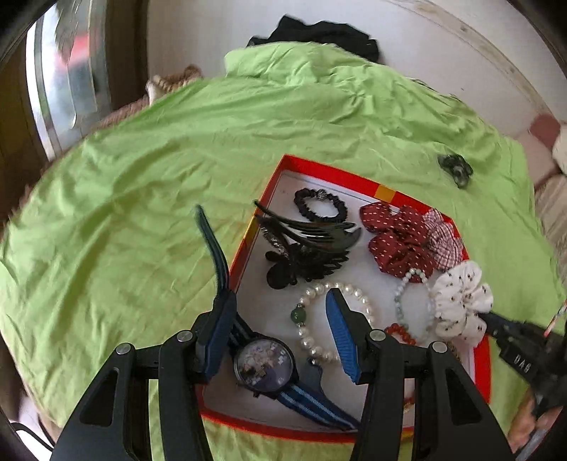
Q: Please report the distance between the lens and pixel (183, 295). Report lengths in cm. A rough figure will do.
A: 15 centimetres
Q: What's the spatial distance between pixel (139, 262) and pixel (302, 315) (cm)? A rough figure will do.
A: 14 centimetres
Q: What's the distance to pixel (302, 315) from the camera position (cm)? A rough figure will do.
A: 15 centimetres
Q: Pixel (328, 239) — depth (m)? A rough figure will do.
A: 0.18 metres
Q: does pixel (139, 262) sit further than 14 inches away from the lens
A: no
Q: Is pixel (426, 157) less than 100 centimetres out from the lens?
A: yes
